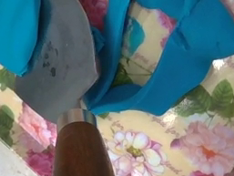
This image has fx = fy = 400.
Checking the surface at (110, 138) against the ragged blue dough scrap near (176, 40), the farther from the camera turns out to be the surface at (110, 138).
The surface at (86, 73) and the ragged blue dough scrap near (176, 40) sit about 57 millimetres from each other.
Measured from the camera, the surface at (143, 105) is 204 millimetres away.
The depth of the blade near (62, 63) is 234 millimetres.
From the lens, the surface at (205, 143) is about 207 millimetres away.
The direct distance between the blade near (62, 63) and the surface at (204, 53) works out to 86 millimetres.
